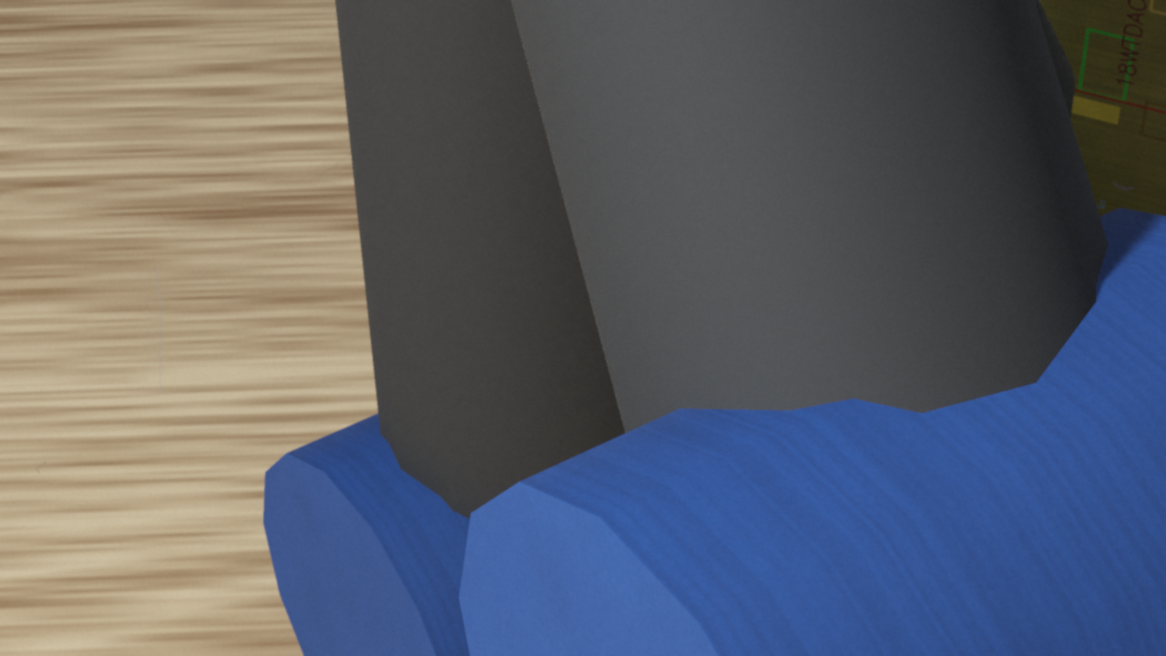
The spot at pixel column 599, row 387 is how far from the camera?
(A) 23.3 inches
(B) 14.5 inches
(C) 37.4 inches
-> (A) 23.3 inches
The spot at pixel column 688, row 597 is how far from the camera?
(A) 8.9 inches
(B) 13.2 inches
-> (B) 13.2 inches
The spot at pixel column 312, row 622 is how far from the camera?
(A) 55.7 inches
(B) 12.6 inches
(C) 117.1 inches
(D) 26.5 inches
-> (D) 26.5 inches
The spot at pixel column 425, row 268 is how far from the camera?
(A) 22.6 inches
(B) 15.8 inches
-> (A) 22.6 inches
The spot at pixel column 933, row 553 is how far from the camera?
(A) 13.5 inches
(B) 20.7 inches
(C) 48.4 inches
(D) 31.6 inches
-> (A) 13.5 inches
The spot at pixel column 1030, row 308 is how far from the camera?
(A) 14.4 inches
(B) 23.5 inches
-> (A) 14.4 inches
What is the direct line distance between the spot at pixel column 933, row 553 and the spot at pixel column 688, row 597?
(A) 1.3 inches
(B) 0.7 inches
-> (A) 1.3 inches
